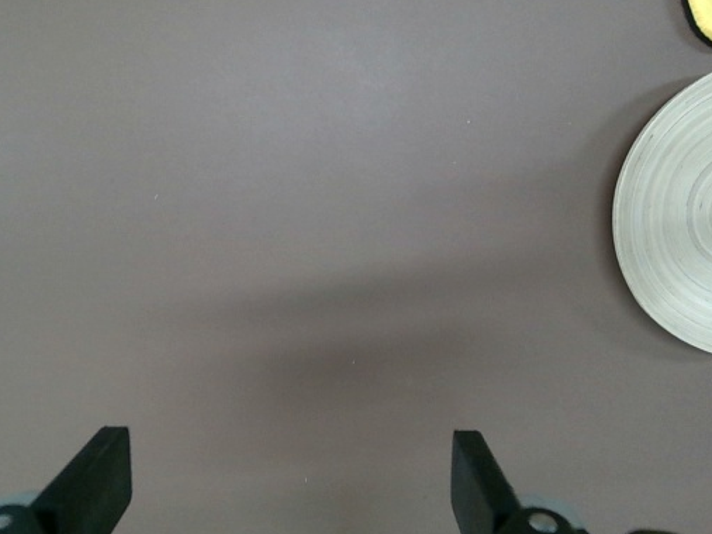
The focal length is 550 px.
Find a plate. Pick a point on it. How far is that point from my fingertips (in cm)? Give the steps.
Where the fingertips would meet: at (293, 440), depth ≈ 16.4 cm
Plate: at (694, 193), depth ≈ 54.4 cm
Ahead = object depth − fingertip depth = 54.4 − 16.4 = 38.0 cm
Right of the fingertips ≈ 37.9 cm
Down from the fingertips ≈ -10.3 cm
Straight-line distance = √(ahead² + right² + down²) = √(38.0² + 37.9² + (-10.3)²) = 54.6 cm
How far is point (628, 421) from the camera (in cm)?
58.4
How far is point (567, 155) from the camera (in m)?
0.553
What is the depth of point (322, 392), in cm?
59.4
